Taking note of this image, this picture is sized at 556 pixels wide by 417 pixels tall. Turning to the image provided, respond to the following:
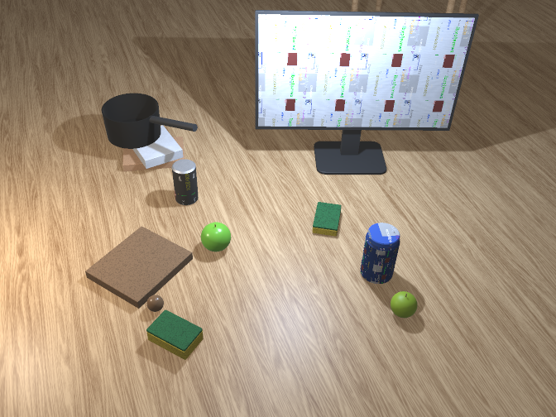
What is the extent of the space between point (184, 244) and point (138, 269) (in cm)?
15.3

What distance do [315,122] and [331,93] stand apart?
10.8 centimetres

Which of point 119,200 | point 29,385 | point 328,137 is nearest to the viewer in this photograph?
point 29,385

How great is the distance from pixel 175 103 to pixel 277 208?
2.187 ft

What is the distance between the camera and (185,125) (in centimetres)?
171.3

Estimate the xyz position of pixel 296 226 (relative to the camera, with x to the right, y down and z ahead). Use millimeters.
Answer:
(52, 49, 1661)

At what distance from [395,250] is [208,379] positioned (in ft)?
1.74

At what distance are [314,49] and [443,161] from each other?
0.58 meters

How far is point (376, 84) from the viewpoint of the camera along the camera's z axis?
1728mm

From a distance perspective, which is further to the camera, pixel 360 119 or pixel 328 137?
pixel 328 137

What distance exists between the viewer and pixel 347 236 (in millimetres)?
1635

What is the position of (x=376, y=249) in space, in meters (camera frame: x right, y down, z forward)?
(0.237, 0.098, 1.425)

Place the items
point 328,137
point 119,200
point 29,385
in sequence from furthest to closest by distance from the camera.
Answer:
1. point 328,137
2. point 119,200
3. point 29,385

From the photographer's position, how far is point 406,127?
5.995ft

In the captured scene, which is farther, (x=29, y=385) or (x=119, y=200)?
(x=119, y=200)

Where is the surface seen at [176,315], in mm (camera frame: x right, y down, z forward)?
(-232, 245, 1368)

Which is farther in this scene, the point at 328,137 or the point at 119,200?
the point at 328,137

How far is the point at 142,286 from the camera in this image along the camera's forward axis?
144.8 centimetres

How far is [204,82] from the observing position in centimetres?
224.8

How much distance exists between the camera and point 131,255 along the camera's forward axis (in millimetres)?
1527

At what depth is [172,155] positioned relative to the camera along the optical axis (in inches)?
71.56

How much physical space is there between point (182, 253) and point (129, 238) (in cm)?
15.3

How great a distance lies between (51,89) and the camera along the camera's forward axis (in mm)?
2178
